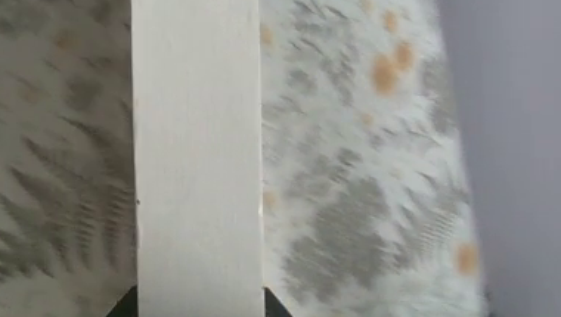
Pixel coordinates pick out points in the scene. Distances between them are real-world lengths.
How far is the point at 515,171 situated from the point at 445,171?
10.9 cm

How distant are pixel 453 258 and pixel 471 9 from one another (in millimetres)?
274

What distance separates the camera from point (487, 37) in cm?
73.0

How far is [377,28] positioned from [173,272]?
21.61 inches

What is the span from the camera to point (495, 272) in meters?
0.799

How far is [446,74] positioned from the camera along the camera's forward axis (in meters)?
0.703

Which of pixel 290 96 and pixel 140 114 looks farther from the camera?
pixel 290 96

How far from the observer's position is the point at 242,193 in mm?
100

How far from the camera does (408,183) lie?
64.7 cm

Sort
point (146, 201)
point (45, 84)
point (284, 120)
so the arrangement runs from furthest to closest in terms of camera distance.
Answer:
point (284, 120)
point (45, 84)
point (146, 201)

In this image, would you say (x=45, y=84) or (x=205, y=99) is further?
(x=45, y=84)

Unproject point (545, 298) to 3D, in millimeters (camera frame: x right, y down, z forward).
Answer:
(312, 168, 774)

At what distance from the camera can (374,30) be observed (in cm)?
61.7

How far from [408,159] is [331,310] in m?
0.179

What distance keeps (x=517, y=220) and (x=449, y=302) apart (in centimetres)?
14.5

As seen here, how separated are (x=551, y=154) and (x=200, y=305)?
692 millimetres

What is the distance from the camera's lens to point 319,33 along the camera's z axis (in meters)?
0.563

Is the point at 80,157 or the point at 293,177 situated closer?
the point at 80,157

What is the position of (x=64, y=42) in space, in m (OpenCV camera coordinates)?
(-0.136, -0.073, 0.392)

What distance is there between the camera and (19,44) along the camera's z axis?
0.371 m

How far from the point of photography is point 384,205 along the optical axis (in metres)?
0.617

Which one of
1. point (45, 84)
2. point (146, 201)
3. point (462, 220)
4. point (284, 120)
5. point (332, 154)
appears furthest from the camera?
point (462, 220)

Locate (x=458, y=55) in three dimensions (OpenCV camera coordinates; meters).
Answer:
(0.198, -0.115, 0.754)
